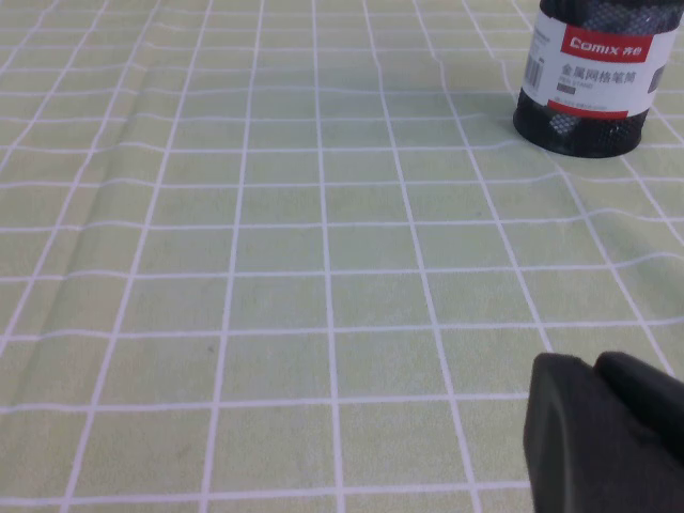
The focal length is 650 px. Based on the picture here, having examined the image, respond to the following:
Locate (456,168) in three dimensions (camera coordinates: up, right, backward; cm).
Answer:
(6.0, 7.5, -40.1)

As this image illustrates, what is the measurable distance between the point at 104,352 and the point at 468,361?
0.522 ft

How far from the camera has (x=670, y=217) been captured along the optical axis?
36.4 cm

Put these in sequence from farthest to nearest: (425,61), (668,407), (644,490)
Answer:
(425,61), (668,407), (644,490)

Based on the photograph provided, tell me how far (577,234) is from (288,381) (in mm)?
182

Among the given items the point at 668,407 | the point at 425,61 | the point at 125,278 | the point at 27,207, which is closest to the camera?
the point at 668,407

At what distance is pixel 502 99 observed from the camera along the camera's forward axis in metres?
0.47

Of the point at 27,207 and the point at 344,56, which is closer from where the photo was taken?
the point at 27,207

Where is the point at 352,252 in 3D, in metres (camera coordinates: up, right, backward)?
(0.007, 0.009, -0.338)

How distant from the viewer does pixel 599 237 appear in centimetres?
35.0

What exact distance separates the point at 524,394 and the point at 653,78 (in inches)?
9.06

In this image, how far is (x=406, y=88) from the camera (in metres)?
0.48

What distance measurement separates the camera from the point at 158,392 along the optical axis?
26.8 cm

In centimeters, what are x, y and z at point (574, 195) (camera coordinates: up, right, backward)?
(4.1, 13.9, -37.9)

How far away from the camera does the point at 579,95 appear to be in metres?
0.39

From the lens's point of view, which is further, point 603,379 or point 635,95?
point 635,95

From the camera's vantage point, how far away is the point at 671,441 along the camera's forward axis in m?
0.08

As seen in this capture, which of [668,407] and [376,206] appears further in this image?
[376,206]

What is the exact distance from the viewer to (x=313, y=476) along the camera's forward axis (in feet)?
0.79

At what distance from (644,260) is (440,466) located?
6.68 inches

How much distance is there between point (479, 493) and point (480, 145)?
0.815 ft

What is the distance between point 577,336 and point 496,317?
36 millimetres

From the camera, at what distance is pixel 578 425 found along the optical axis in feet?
0.28
